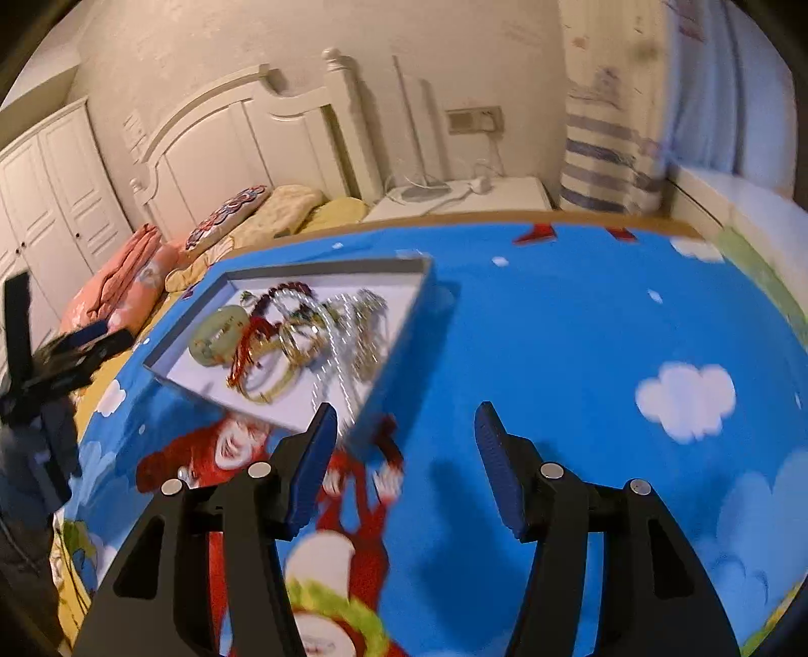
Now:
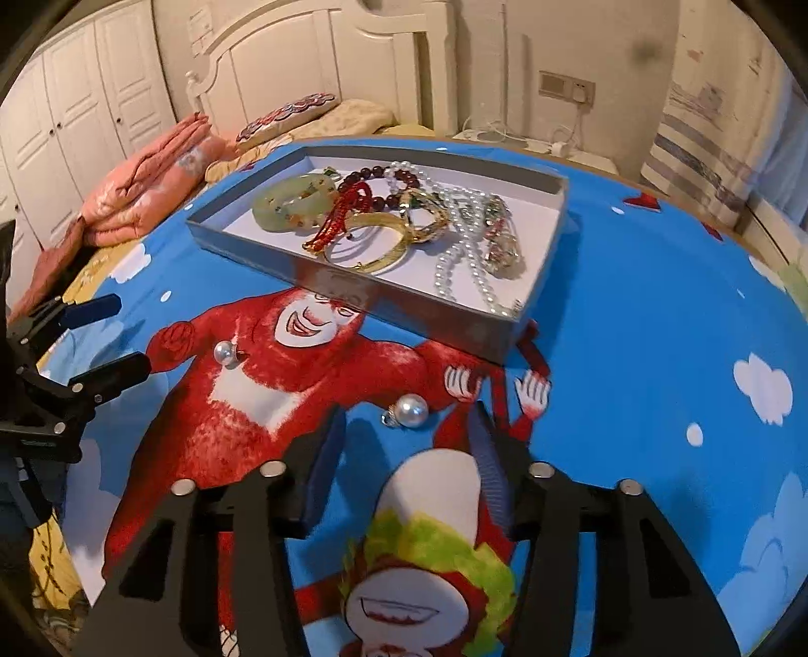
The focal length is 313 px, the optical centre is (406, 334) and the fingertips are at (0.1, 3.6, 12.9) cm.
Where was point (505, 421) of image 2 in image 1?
[366, 511]
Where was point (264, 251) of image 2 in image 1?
[195, 395]
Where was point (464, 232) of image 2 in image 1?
[337, 344]
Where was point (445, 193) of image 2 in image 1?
[325, 308]
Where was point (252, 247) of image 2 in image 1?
[188, 391]
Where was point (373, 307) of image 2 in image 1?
[273, 428]
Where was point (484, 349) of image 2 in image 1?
[348, 451]
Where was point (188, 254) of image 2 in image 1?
[151, 389]
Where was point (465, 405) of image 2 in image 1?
[336, 502]
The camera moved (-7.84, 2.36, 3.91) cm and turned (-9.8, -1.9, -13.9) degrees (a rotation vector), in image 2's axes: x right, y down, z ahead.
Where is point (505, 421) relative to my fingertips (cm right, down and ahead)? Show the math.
Same point in image 1: (366, 511)
Lens distortion: too large to triangulate
Estimated depth ≈ 12.6 cm
Right of the camera ≈ 4.3 cm
Down from the camera ≈ 3.8 cm
From the fingertips = (right, down, depth) - fingertips = (4.3, 3.8, 12.6) - (0.1, 3.6, 12.9) = (4.2, 0.2, -0.3) cm
Between the fingers? maybe
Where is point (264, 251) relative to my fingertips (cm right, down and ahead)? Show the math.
Same point in image 1: (195, 395)
Lens distortion: too large to triangulate
Estimated depth ≈ 17.8 cm
Right of the camera ≈ -9.0 cm
Down from the camera ≈ -5.2 cm
From the fingertips = (right, down, depth) - fingertips = (-9.0, -5.2, 17.8) - (0.1, 3.6, 12.9) = (-9.1, -8.8, 4.9) cm
Between the fingers? no
